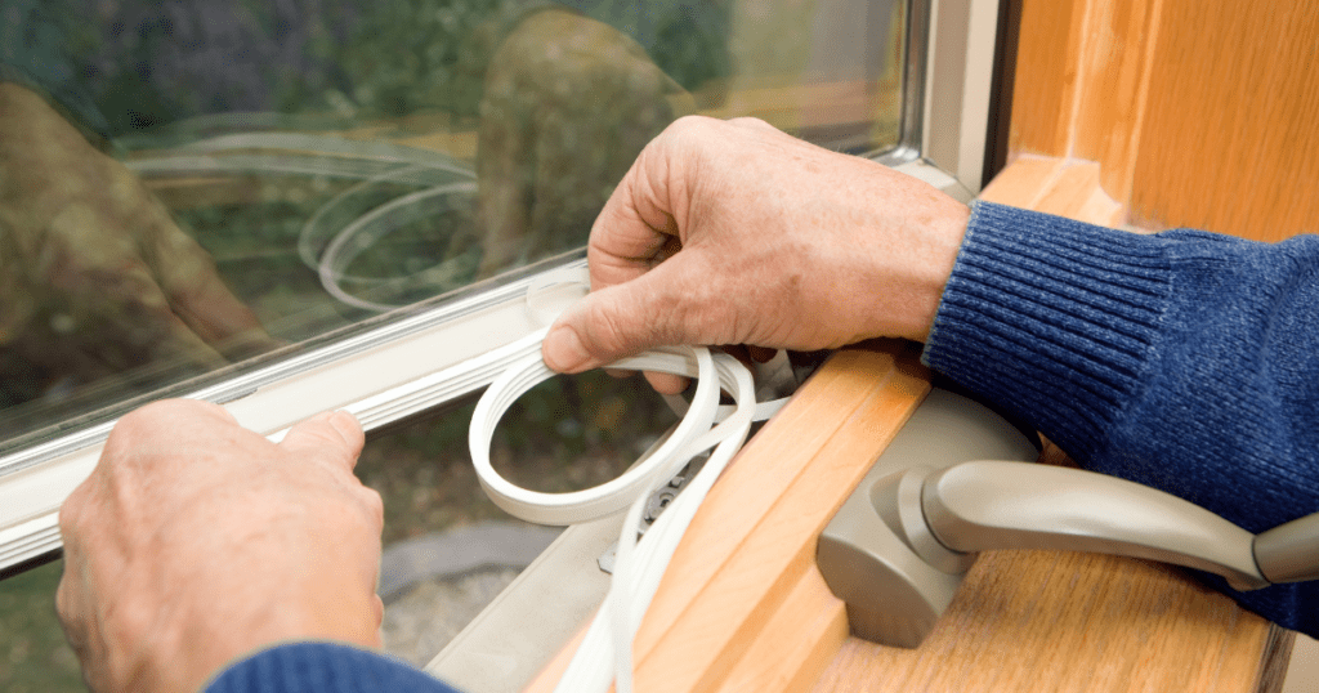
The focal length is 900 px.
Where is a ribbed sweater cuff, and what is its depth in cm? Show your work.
Location: (1050, 318)
Opposite edges: (960, 253), (1140, 384)
Size in the image = √((1140 − 960)² + (384 − 253)²) = 223 px
True size ≈ 9.6 cm
Depth = focal length × true size ÷ size in the image = 900 × 9.6 ÷ 223 = 38.7 cm
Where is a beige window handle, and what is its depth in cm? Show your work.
Location: (1080, 518)
Opposite edges: (908, 473), (1251, 546)
Size in the image = √((1251 − 908)² + (546 − 473)²) = 351 px
True size ≈ 12.7 cm
Depth = focal length × true size ÷ size in the image = 900 × 12.7 ÷ 351 = 32.6 cm
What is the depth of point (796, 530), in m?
0.352
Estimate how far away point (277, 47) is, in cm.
40.3
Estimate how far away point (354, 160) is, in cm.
45.9
